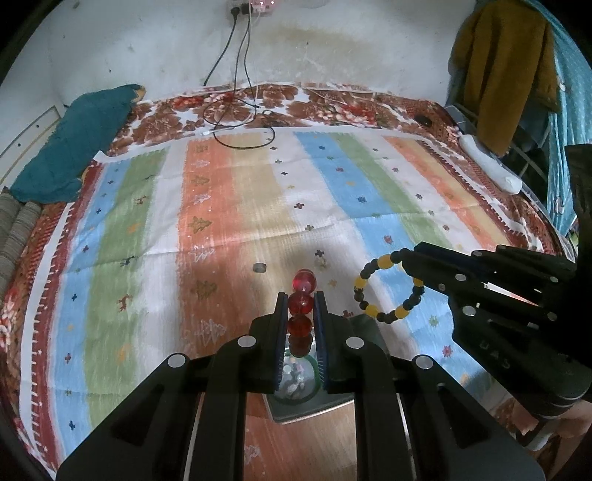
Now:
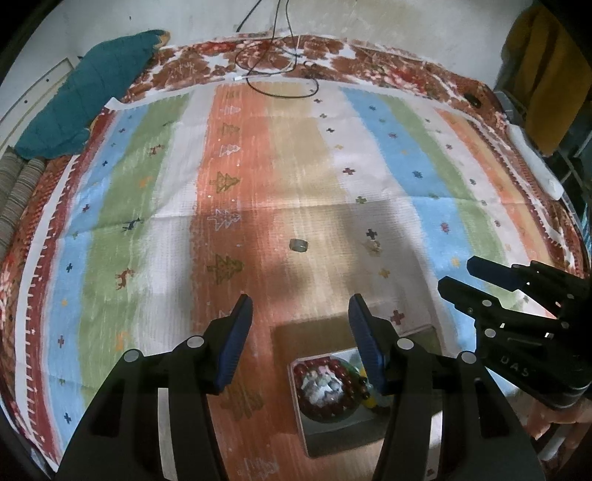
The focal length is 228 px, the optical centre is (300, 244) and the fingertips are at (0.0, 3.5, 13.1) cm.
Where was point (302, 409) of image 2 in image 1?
[272, 396]
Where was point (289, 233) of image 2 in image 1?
[252, 260]
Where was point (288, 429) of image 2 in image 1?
[263, 414]
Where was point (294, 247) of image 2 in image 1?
[256, 269]
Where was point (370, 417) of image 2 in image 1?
[332, 401]
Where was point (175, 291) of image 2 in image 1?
[166, 309]
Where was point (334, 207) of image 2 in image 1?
[287, 235]
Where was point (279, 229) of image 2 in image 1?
[244, 258]
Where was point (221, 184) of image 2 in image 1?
[197, 226]
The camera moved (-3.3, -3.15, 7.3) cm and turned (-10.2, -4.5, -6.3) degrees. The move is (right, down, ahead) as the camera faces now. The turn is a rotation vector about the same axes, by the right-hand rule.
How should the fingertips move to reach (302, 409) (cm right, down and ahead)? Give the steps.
Same point in image 1: (272, 396)
Lens distortion: too large to triangulate
Estimated depth ≈ 18.3 cm
Right of the camera ≈ 0.2 cm
Down from the camera ≈ 16.5 cm
From the fingertips = (right, down, depth) - fingertips = (0.2, 16.5, 18.3) - (0.0, 3.5, 13.1) = (0.2, 13.0, 5.2) cm
If I closed now, would that point be between the fingertips? no
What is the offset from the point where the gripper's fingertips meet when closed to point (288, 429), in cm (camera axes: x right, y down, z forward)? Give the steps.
Same point in image 1: (263, 414)
Lens distortion: too large to triangulate
Estimated depth ≈ 17.1 cm
Right of the camera ≈ -1.2 cm
Down from the camera ≈ 18.4 cm
From the fingertips = (right, down, depth) - fingertips = (-1.2, 18.4, 17.1) - (0.0, 3.5, 13.1) = (-1.2, 14.9, 4.0) cm
If I closed now, would that point be between the fingertips? no
